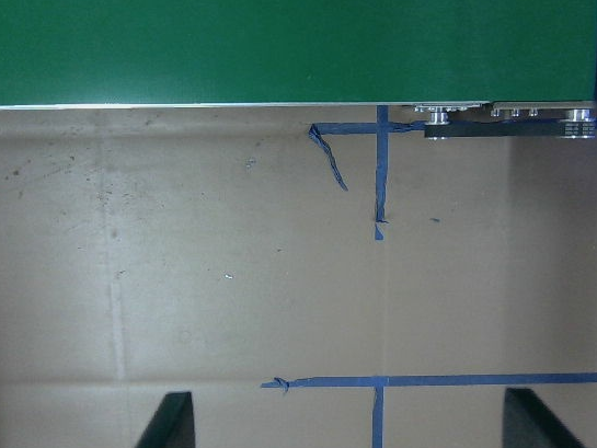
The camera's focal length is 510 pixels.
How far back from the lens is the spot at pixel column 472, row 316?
48 centimetres.
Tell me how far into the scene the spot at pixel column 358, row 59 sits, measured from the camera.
37 centimetres.
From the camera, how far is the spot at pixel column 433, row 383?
49 centimetres.
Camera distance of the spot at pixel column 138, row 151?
46 centimetres.
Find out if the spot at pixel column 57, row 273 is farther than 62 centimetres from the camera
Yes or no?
No.
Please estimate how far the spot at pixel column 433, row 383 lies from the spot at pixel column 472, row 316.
8 centimetres.
